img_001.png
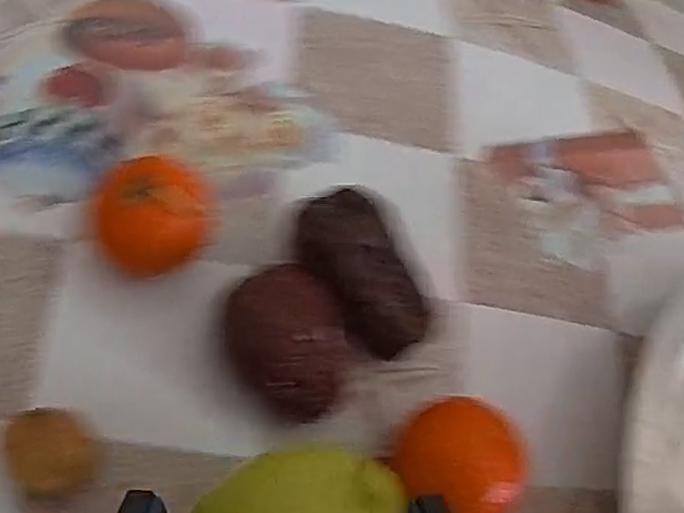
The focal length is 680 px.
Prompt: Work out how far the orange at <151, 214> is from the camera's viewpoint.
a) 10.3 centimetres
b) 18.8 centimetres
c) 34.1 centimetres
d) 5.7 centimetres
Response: b)

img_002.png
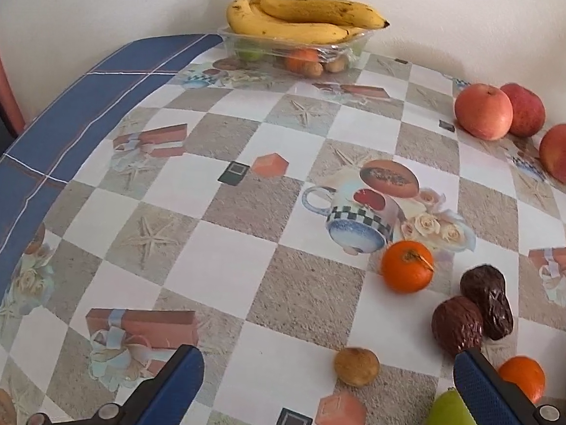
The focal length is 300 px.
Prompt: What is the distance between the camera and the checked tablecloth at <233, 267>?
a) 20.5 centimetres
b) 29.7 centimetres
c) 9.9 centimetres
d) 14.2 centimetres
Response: a)

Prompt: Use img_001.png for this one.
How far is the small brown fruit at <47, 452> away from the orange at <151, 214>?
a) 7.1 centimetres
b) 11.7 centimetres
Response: a)

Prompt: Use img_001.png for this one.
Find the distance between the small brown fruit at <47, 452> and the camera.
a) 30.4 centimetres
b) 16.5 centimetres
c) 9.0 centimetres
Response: b)

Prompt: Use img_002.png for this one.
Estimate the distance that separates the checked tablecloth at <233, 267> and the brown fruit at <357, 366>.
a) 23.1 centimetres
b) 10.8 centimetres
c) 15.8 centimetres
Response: b)

